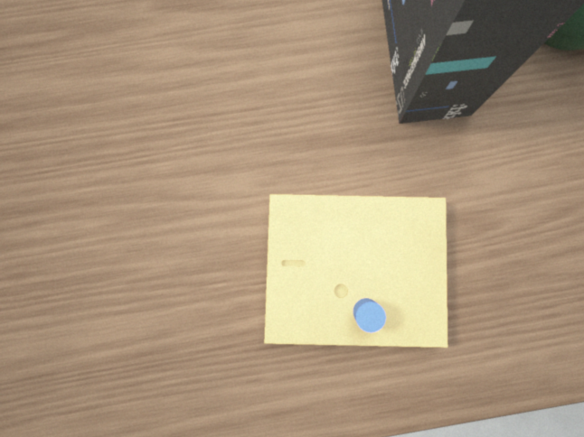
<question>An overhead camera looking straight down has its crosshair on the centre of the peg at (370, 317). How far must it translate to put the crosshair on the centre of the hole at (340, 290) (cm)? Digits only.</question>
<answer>2.6</answer>
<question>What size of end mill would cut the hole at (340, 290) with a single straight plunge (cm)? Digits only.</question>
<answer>1.1</answer>
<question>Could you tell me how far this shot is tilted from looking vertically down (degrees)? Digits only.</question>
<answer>9</answer>
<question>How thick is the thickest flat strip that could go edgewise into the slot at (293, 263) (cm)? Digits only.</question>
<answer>0.5</answer>
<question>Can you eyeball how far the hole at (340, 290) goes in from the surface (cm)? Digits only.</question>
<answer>0.5</answer>
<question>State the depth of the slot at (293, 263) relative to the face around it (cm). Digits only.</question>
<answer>0.4</answer>
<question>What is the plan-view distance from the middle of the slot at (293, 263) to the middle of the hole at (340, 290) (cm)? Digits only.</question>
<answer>4.4</answer>
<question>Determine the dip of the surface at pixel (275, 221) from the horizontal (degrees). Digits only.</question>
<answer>0</answer>
